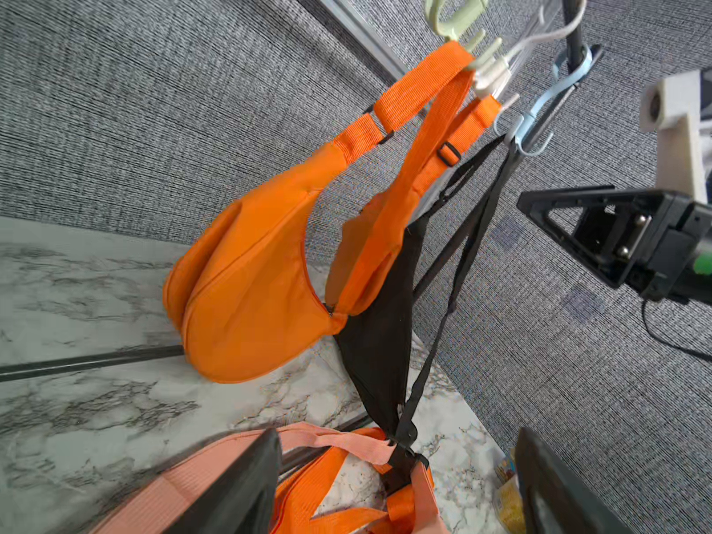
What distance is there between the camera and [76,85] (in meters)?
0.439

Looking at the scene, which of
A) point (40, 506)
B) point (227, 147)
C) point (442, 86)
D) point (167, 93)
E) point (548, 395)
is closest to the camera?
point (442, 86)

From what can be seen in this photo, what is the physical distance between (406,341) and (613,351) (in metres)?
0.471

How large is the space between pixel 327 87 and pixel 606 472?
90.5cm

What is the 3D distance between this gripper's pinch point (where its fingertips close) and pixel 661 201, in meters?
0.215

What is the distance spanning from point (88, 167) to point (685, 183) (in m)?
0.689

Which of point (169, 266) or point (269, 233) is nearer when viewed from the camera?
point (269, 233)

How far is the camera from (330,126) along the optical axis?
0.632m

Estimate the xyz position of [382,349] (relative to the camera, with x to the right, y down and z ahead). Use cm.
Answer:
(4.6, 12.4, 47.1)

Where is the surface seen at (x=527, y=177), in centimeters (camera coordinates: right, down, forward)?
(42.9, -20.7, 69.6)

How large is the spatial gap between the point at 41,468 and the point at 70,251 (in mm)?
275

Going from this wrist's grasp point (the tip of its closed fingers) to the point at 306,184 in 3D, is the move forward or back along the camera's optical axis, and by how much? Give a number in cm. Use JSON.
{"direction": "forward", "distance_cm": 16.0}

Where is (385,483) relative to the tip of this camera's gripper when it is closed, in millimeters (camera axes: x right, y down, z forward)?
(31, 231, 315)

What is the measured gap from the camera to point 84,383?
1.129 ft

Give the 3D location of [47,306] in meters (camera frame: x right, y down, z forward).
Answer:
(-0.346, 0.043, 0.387)

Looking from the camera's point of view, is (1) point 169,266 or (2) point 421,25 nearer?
(1) point 169,266

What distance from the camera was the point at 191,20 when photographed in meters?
0.447

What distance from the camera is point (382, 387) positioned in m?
0.471

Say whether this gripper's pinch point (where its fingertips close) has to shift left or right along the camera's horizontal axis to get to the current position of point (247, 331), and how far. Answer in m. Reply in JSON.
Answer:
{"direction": "left", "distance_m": 0.125}

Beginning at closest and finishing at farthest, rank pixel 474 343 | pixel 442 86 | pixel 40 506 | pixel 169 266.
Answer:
pixel 442 86
pixel 40 506
pixel 169 266
pixel 474 343

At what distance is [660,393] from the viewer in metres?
0.495

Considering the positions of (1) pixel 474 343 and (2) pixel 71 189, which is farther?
(1) pixel 474 343

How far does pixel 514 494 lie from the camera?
473mm

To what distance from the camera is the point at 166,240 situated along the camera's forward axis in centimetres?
59.9

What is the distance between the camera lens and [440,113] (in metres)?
0.255

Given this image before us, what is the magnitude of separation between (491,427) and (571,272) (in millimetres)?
402

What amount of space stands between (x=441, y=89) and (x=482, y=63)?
0.120ft
